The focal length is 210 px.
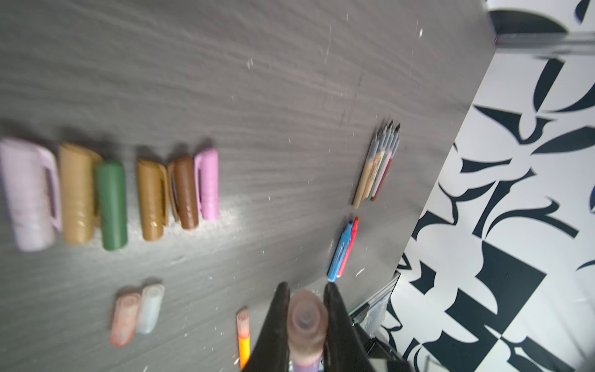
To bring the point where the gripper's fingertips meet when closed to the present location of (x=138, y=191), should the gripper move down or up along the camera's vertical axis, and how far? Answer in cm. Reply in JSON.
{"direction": "up", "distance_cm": 4.2}

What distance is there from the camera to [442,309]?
0.691 meters

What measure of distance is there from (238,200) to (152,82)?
0.366 ft

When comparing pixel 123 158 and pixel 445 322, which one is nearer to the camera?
pixel 123 158

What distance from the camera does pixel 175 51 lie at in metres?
0.133

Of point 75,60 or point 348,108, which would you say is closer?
point 75,60

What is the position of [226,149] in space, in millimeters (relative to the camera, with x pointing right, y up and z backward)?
(-67, 23, -179)

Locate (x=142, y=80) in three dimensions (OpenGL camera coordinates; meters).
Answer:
(-0.101, 0.056, -0.128)

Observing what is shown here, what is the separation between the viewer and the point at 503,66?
55.8 cm

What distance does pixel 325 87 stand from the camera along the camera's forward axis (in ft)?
0.727

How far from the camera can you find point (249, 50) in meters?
0.160

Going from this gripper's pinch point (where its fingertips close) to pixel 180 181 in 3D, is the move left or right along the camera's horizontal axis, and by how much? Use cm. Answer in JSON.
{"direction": "left", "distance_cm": 9.2}

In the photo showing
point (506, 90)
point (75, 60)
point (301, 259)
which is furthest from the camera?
point (506, 90)

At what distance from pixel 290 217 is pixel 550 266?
2.268 ft

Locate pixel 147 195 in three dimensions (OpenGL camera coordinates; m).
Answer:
(-0.107, -0.011, -0.142)

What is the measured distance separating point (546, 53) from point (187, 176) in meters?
0.802

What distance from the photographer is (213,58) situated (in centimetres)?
14.7

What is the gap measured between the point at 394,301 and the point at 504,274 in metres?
0.373

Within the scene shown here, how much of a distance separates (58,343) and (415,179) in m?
0.583

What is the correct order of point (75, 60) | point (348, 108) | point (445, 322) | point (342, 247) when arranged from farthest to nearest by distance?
point (445, 322) → point (342, 247) → point (348, 108) → point (75, 60)

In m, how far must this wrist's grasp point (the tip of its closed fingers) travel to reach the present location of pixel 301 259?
0.235

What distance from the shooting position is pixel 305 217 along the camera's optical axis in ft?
0.940

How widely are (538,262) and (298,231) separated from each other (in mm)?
662

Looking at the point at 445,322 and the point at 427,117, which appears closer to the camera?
the point at 427,117

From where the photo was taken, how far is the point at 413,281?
0.760 metres

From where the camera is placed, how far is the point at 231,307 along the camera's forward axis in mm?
259

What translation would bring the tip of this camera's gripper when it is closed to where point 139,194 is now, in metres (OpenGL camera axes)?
(-0.112, 0.040, -0.047)
